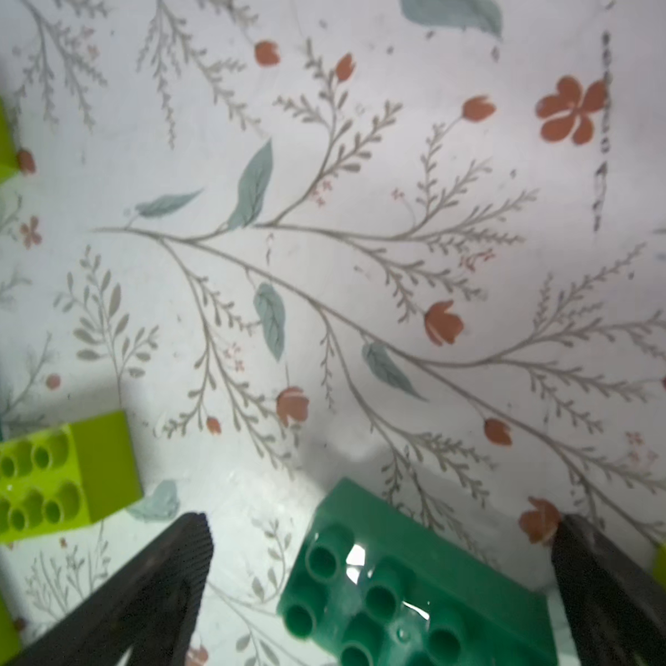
Work out how much the end effector should move sideways and vertically to point at the dark green brick located at <408, 593>.
Answer:
Correction is 6 millimetres right and 5 millimetres down.
Say the depth of the dark green brick located at <408, 593>.
Answer:
Roughly 89 millimetres from the viewpoint.
